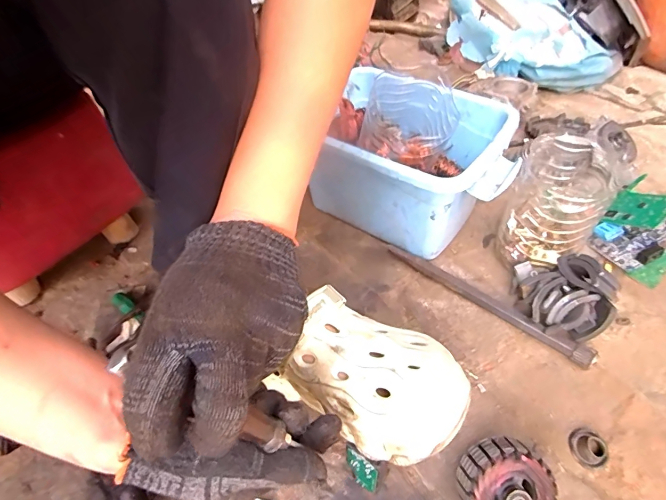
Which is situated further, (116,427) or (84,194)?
(84,194)

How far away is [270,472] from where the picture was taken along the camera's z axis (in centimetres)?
24.7

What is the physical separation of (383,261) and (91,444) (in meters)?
0.410

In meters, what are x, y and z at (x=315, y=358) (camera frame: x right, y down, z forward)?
(-0.015, 0.092, 0.337)

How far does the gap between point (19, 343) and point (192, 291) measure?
12.8 cm

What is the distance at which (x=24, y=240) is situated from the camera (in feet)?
1.538

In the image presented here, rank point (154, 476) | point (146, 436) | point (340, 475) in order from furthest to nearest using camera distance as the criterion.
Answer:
point (340, 475)
point (154, 476)
point (146, 436)

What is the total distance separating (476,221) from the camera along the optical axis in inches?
23.86

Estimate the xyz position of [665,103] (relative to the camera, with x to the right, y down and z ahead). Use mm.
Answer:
(663, -292, 786)

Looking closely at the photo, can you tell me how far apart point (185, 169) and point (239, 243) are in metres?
0.062

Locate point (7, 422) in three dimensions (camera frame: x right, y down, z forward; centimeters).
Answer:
(-18.5, 9.8, 22.4)

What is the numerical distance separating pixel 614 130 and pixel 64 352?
799 millimetres

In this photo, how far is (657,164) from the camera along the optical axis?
680mm

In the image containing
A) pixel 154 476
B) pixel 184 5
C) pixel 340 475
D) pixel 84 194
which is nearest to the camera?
pixel 184 5

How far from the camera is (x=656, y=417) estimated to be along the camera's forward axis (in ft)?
1.331

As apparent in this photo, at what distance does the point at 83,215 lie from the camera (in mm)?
515

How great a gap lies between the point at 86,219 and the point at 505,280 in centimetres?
56.2

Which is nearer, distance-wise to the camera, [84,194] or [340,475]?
[340,475]

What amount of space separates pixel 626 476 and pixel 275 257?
1.310 feet

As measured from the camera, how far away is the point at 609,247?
53.8cm

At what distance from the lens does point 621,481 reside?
373 mm

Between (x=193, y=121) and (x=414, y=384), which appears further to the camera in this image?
(x=414, y=384)

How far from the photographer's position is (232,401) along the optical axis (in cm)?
17.4
